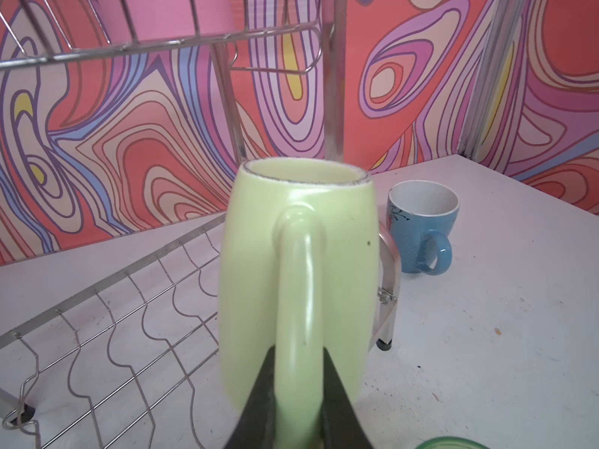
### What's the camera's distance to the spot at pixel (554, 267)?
about 34.8cm

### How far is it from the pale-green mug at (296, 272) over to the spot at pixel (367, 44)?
about 56.1cm

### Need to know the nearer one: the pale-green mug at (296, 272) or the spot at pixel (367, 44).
the pale-green mug at (296, 272)

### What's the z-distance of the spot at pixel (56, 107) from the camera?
about 39.8cm

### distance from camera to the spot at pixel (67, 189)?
about 45.6cm

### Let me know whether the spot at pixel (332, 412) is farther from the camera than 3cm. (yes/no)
yes

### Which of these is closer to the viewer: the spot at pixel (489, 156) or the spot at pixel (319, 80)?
the spot at pixel (319, 80)

